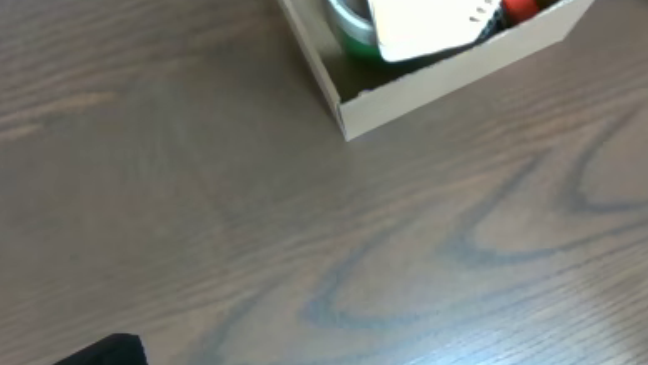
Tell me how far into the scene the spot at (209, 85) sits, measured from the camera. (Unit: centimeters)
approximately 43.6 cm
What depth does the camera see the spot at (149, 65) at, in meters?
approximately 0.444 m
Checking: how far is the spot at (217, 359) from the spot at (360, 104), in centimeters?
approximately 21.3 cm
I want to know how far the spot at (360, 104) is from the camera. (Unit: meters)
approximately 0.332 m
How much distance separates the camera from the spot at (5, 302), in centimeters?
approximately 42.7 cm
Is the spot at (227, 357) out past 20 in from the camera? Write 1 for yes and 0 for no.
0
